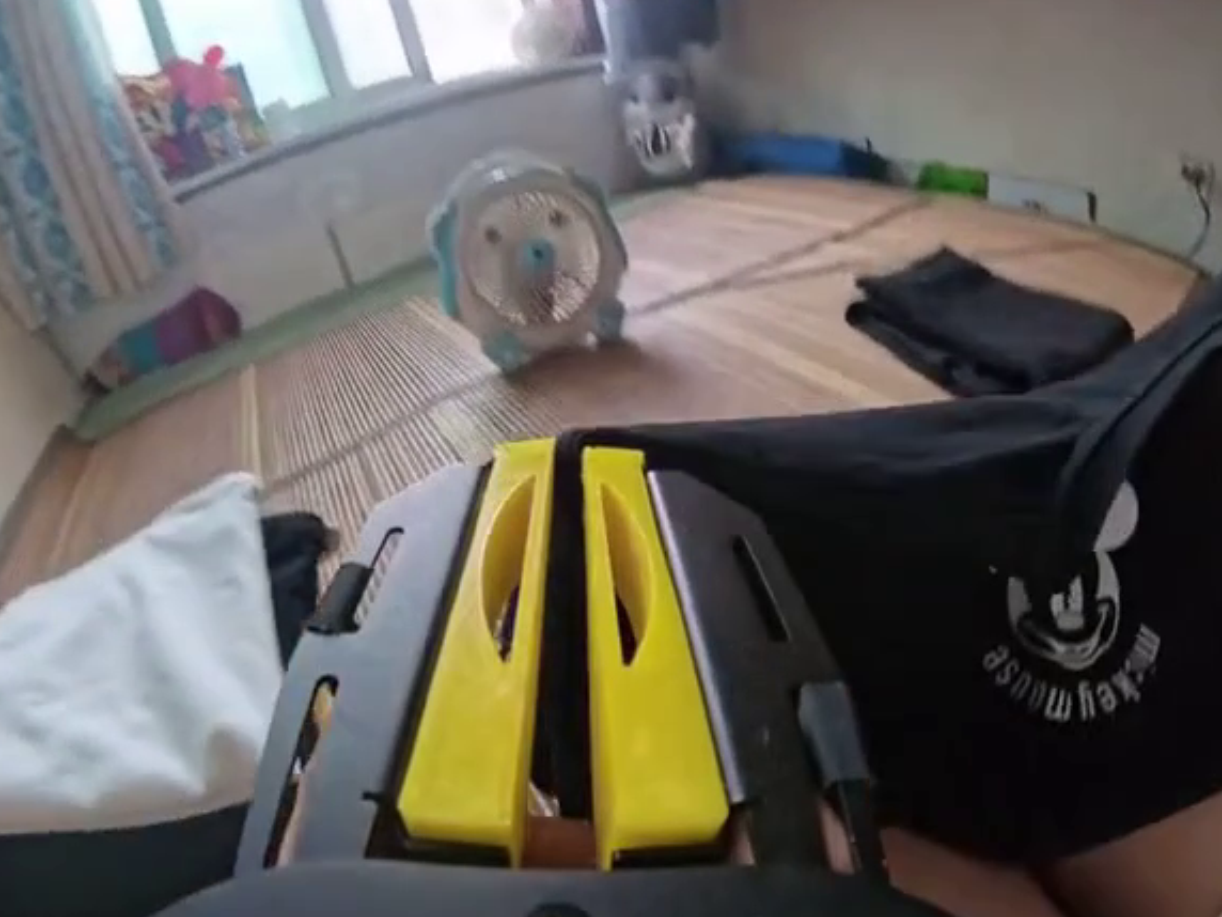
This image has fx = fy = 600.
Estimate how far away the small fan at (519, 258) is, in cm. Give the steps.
Physical size ≈ 33.2 cm
Opposite edges: (440, 283), (618, 228)
Size in the image = √((618 - 440)² + (283 - 228)²) = 186 px
Depth = focal length × physical size / size in the image = 600 × 33.2 / 186 = 107.1 cm
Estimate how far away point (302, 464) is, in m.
1.001
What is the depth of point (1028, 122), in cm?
125.0
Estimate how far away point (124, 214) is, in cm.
141.6
